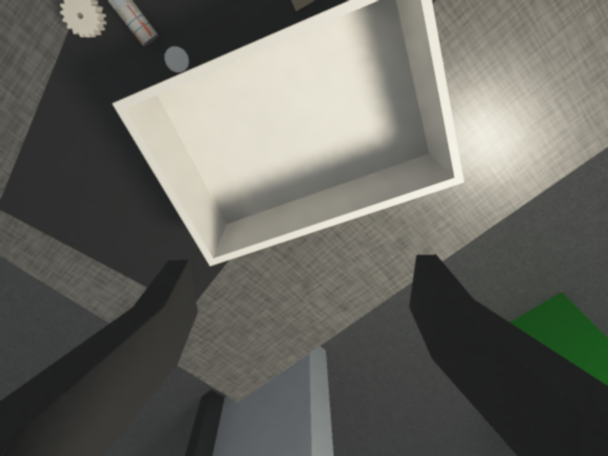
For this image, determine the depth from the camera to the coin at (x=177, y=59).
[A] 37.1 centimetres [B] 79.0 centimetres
[A] 37.1 centimetres
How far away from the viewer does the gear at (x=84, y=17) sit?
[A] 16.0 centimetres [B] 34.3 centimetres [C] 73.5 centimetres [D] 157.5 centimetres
[B] 34.3 centimetres
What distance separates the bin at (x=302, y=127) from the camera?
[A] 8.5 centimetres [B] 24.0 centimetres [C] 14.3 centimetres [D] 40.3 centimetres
[D] 40.3 centimetres
